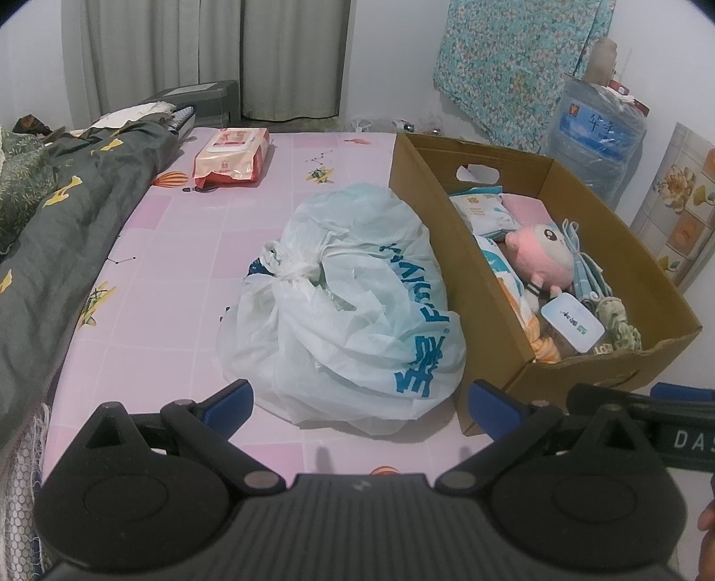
Find the real distance, not the image one, between the spot at pixel (136, 143) and the red-and-white wipes pack seen at (233, 154).
Answer:
0.221 m
Does the knotted white plastic bag seen at (349, 304) lie farther from the camera than the red-and-white wipes pack seen at (233, 154)? Answer yes or no.
Answer:
no
Looking at this photo, what's the depth of the cardboard box seen at (581, 371)?
Answer:
0.195 m
Who's closer to the camera, the spot at pixel (136, 143) or the spot at pixel (493, 92)?
Answer:
the spot at pixel (136, 143)
Given the spot at pixel (82, 398) and the spot at pixel (518, 61), return the one farther from the camera.
Answer:
the spot at pixel (518, 61)
The spot at pixel (174, 170) is how far from the camera?
Answer:
0.505 m
How much distance separates the camera from the spot at pixel (270, 107)?
Answer:
2.087 m
I'd like the distance from the camera to the spot at pixel (501, 522).
Answer:
0.046 m
